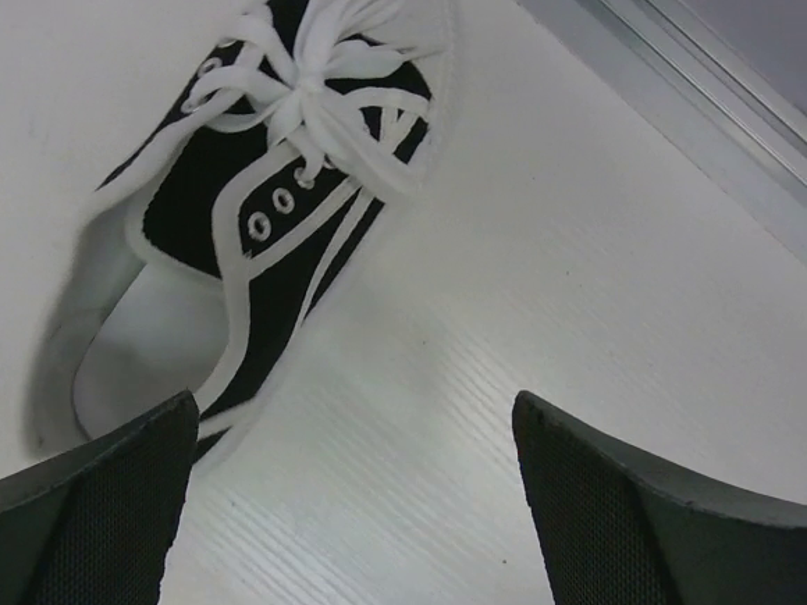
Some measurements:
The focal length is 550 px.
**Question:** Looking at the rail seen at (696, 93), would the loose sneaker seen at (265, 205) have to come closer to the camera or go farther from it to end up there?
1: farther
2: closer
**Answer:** 1

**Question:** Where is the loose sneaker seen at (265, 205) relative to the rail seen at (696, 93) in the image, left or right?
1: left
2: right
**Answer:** 1

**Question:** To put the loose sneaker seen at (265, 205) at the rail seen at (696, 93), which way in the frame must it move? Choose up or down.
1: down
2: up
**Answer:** 2

